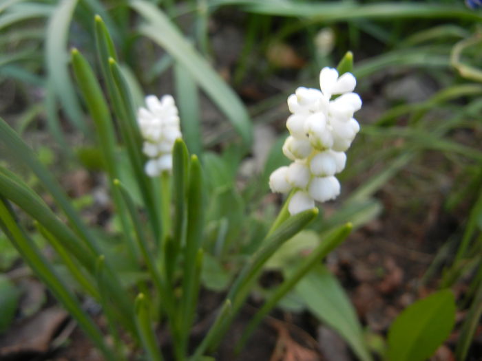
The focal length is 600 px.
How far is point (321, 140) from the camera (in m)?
0.099
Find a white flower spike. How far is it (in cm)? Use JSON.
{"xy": [317, 140], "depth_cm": 9.9}
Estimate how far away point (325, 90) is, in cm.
10.3
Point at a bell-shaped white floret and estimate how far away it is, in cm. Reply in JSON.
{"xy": [318, 131], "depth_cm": 9.8}
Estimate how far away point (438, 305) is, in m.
0.140
